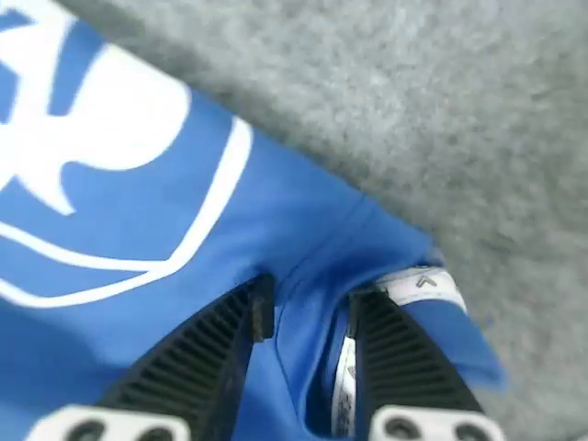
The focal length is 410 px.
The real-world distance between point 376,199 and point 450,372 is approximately five centimetres.
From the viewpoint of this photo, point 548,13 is ten centimetres away.
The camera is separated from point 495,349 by fourteen centimetres.
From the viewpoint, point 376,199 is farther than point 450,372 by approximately three centimetres.
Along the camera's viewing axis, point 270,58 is eleven centimetres out.
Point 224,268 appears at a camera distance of twelve centimetres.
